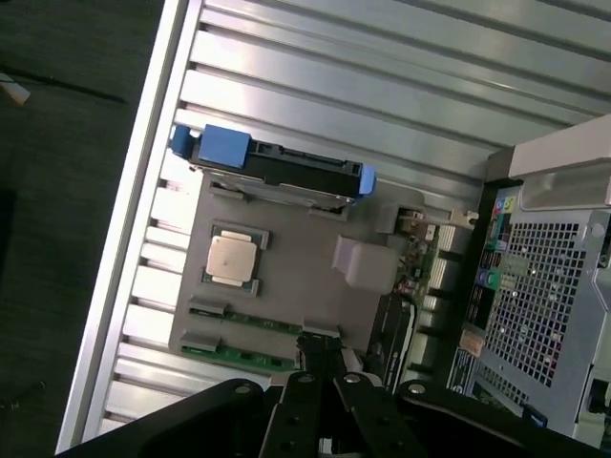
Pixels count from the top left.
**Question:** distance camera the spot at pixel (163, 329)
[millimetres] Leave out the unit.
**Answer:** 374

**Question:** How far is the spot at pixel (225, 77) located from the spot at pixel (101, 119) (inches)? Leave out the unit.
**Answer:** 40.5

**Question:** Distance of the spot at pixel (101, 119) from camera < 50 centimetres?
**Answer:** No

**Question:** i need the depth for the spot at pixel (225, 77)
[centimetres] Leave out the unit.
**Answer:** 37.2

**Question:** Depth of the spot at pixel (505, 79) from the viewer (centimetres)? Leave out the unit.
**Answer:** 38.0

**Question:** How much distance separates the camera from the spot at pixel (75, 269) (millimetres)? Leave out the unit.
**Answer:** 1199

